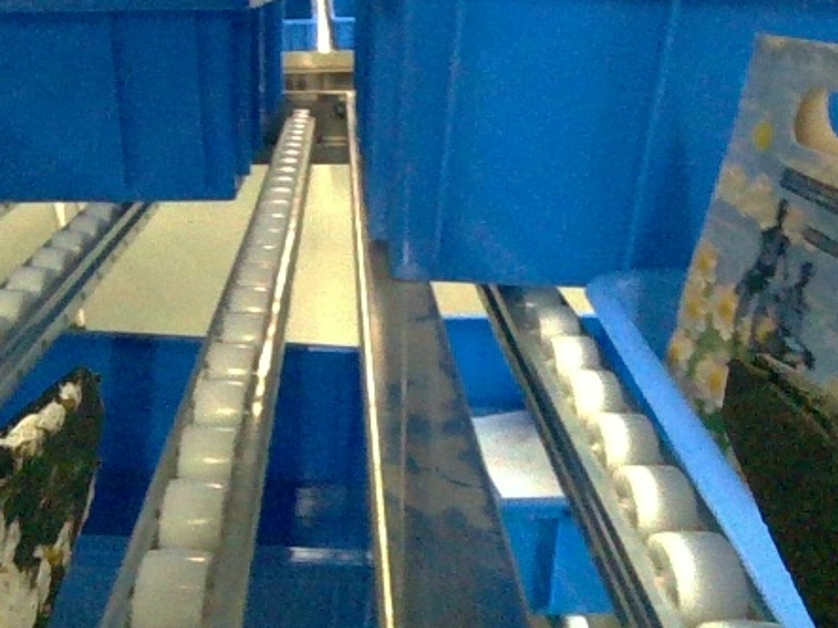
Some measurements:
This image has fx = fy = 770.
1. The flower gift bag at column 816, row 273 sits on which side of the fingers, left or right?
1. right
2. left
1.
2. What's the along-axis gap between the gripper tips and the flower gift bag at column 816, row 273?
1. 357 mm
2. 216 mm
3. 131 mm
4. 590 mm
3.
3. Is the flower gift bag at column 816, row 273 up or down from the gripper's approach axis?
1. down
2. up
1.
